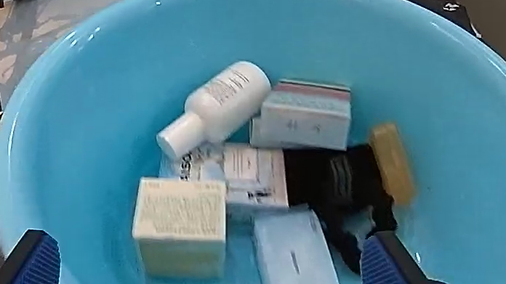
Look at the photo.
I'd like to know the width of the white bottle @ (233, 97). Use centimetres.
3.9 cm.
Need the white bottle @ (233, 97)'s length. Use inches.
3.6 in.
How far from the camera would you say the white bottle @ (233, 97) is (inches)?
11.9 in.
